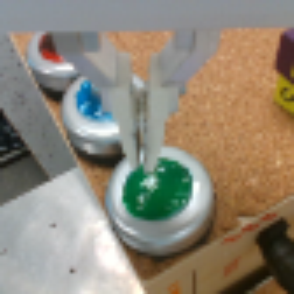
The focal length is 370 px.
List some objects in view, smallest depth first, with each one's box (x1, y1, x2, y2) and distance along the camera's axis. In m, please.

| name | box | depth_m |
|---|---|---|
| silver bowl with green pushpins | [105, 147, 214, 256] | 0.214 |
| silver bowl with blue pushpins | [63, 77, 122, 158] | 0.252 |
| black plastic part | [256, 220, 294, 294] | 0.292 |
| metal plate | [0, 168, 144, 294] | 0.714 |
| black plastic part | [0, 112, 28, 168] | 1.704 |

